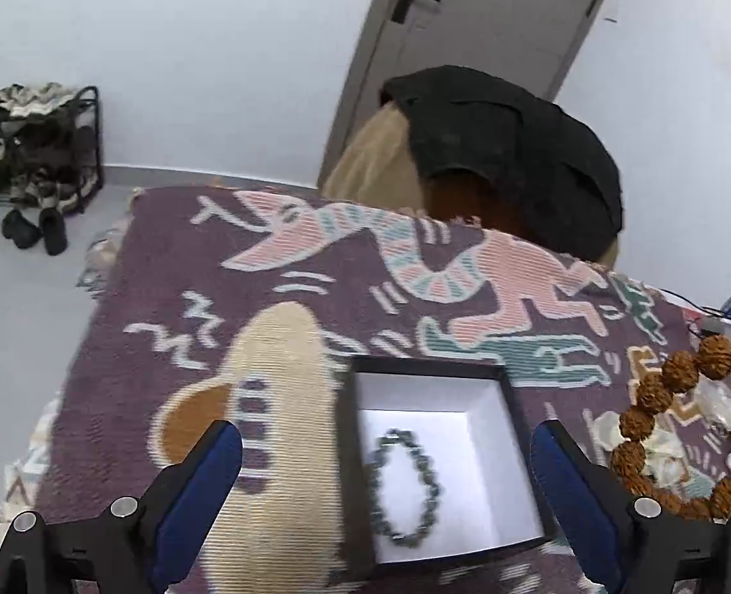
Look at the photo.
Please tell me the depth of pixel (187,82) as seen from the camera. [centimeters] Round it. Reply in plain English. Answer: In camera coordinates, pixel (187,82) has a depth of 128 cm.
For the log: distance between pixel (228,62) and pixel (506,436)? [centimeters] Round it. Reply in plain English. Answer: The distance of pixel (228,62) from pixel (506,436) is about 156 cm.
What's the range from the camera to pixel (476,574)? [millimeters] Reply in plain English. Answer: Pixel (476,574) has a depth from the camera of 191 mm.
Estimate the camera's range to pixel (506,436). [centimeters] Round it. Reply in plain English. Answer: The distance from the camera to pixel (506,436) is 22 cm.
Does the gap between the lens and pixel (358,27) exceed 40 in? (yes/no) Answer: yes
